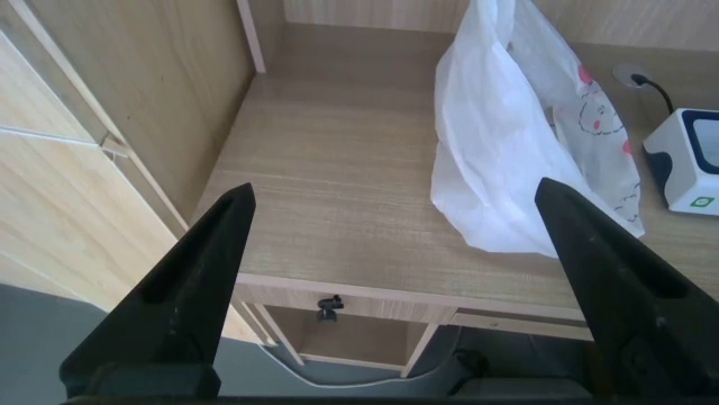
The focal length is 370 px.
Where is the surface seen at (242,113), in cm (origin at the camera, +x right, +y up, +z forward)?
(-15.8, 13.2, 50.5)

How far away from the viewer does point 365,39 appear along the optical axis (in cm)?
60.3

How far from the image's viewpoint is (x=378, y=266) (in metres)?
0.383

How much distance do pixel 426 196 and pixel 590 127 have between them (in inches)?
8.81

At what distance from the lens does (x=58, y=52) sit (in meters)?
0.270

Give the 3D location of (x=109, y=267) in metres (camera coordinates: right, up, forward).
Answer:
(-0.421, -0.097, 0.625)

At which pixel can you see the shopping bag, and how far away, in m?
(506, 135), 0.352 m

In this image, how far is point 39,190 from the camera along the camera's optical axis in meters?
0.431

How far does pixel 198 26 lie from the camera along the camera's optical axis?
42.2cm

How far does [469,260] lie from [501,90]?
17.2cm

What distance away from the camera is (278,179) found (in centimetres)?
44.2

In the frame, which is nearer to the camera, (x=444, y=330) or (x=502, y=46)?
(x=502, y=46)

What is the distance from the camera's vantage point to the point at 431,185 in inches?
16.35

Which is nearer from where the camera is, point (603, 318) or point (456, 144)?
point (603, 318)

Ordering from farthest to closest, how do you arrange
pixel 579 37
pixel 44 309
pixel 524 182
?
pixel 44 309, pixel 579 37, pixel 524 182

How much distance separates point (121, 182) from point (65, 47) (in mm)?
142

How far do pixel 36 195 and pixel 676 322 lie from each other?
1.914 ft

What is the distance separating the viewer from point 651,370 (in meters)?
0.078
